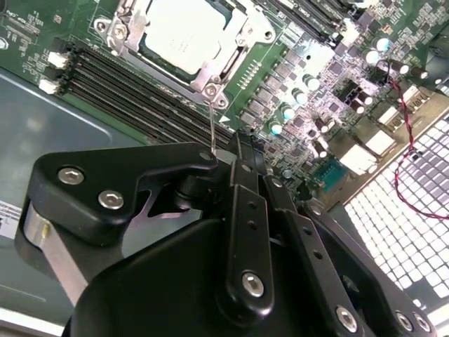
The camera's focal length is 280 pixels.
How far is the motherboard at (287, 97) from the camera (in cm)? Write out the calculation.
True span: about 26.2 cm
Endpoints: (60, 97), (429, 97)
Span in the image = 429 - 60 = 369 px
Depth = focal length * true span / span in the image = 280 * 26.2 / 369 = 19.9 cm
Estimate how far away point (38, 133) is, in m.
0.205
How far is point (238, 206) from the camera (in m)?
0.087
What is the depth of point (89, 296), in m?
0.053
